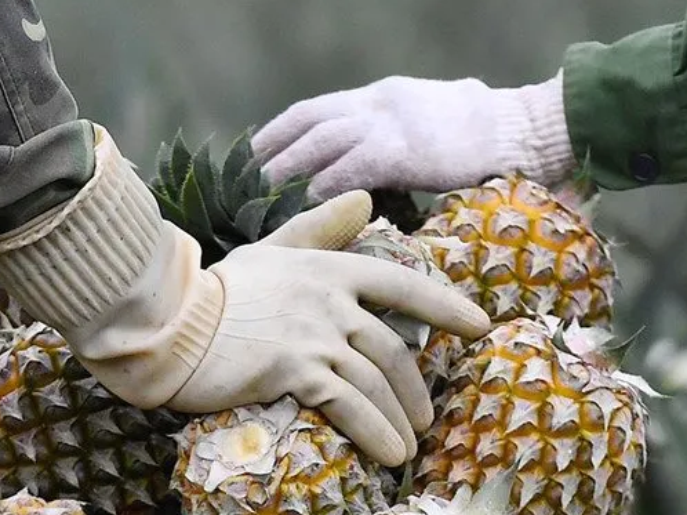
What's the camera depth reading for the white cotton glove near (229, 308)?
The distance from the camera to the white cotton glove near (229, 308) comes out to 1.30 metres.
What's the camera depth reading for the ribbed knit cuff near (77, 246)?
The distance from the camera to the ribbed knit cuff near (77, 246) comes out to 1.25 metres.
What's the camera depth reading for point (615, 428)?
The distance from the camera to point (615, 428) comes out to 1.33 metres.
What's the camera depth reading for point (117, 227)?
The distance from the camera to point (117, 227) comes out to 1.26 metres.
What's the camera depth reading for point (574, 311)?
The distance from the camera to point (574, 311) comes out to 1.40 metres.
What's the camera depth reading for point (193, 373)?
The distance from the camera to point (193, 373) comes out to 1.29 metres.
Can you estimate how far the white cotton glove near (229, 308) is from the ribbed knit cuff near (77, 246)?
The ribbed knit cuff near (77, 246) and the white cotton glove near (229, 308) are 0.08 metres apart.
